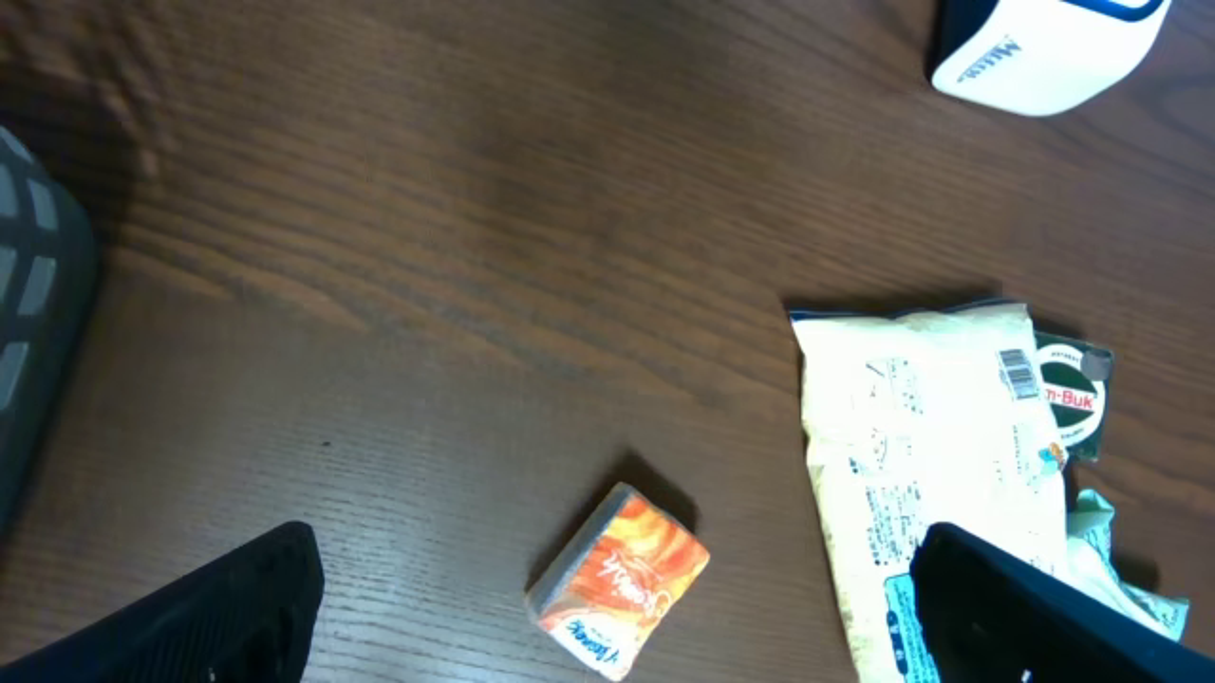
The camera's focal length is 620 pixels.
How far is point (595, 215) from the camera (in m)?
0.304
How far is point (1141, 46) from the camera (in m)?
0.294
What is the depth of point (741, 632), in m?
0.319
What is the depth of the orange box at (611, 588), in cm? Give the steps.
Real size ≈ 7.3 cm
Endpoints: (566, 646), (669, 517)
Apparent size = √((669 - 566)² + (646 - 517)²) = 165 px
Depth = focal length · real size / apparent size = 620 · 7.3 / 165 = 27.4 cm
